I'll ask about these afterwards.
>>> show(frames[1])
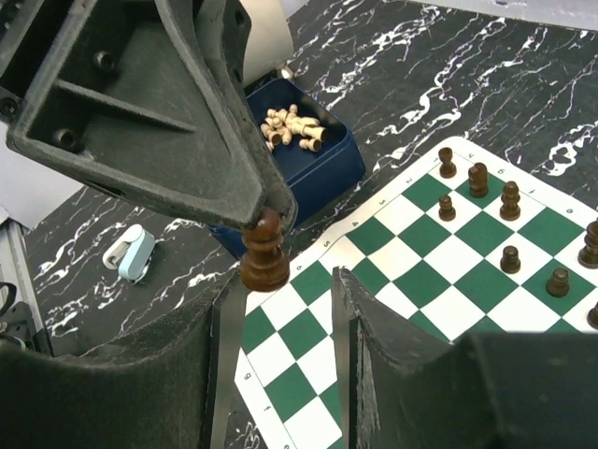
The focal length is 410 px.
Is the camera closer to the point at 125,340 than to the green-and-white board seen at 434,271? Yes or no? Yes.
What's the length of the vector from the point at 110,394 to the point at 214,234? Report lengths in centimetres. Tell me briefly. approx 37.4 centimetres
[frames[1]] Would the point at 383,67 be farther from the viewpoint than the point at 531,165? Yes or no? Yes.
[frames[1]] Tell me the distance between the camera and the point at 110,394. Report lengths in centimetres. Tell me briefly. Depth: 4.8 centimetres.
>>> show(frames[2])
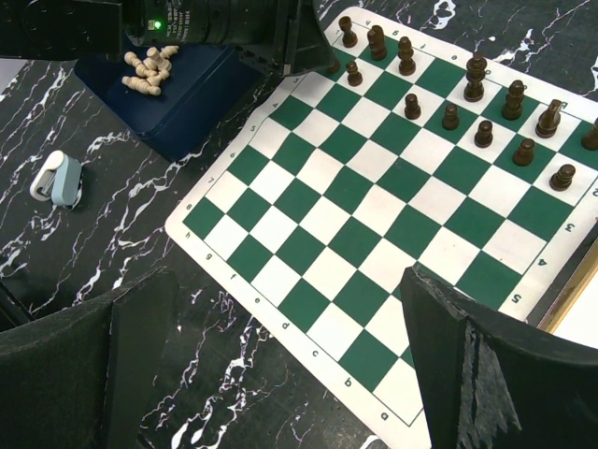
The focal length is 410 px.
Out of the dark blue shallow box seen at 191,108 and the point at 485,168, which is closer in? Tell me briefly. The point at 485,168 is the nearer one.
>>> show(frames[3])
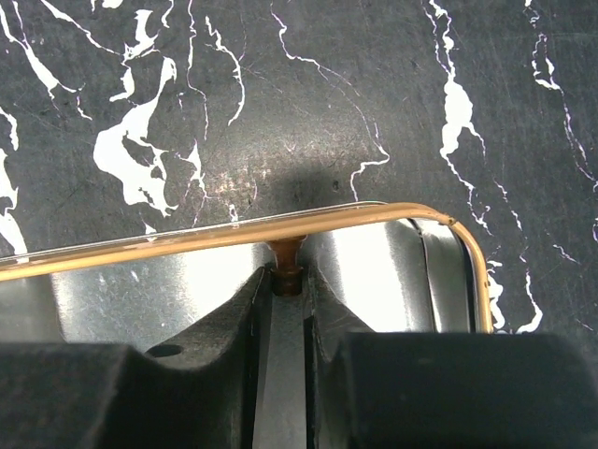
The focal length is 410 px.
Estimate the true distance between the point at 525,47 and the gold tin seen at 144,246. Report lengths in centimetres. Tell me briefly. That's roughly 16.3 centimetres.
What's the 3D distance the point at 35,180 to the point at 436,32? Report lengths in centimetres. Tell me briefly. The distance is about 16.4 centimetres.
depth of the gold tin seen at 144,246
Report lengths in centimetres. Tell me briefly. 15.0 centimetres or so.
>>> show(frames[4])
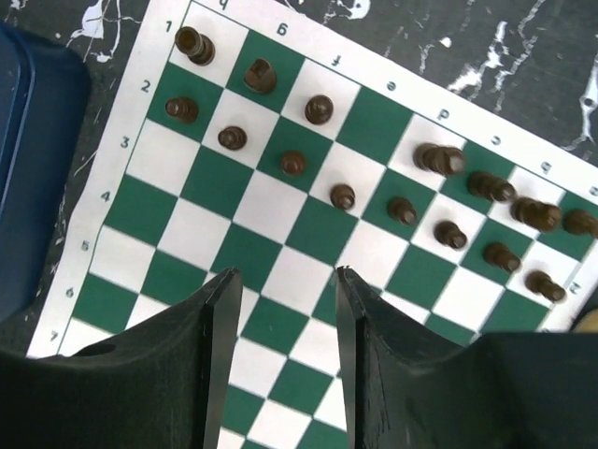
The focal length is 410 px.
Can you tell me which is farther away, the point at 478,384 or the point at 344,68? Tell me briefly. The point at 344,68 is the farther one.
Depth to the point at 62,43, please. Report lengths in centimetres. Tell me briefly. That's 24.4 centimetres.
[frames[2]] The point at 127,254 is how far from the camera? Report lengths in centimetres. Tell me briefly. Approximately 45.2 centimetres.
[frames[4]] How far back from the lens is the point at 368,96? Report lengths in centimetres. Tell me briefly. About 24.6 centimetres.
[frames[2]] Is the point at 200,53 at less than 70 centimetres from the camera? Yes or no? Yes.
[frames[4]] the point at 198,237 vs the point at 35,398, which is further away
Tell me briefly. The point at 198,237, by depth.
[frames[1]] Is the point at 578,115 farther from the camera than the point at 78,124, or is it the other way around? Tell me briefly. The point at 578,115 is the more distant one.
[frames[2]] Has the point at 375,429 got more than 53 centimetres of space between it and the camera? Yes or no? No.
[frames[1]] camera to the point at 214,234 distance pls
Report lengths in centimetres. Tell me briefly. About 41.7 centimetres from the camera.
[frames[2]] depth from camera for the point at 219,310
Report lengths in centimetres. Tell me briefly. It's about 39.4 centimetres away.
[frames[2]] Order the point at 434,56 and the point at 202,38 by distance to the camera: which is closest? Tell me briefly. It looks like the point at 202,38 is nearer.
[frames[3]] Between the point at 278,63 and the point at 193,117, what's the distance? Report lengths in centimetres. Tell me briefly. About 3.8 centimetres apart.
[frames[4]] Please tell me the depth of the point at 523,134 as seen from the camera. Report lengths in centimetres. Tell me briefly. Close to 24.9 centimetres.
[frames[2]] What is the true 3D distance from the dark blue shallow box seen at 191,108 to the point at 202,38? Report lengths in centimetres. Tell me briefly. Estimated: 13.5 centimetres.
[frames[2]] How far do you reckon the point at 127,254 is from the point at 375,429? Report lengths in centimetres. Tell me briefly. Around 31.2 centimetres.
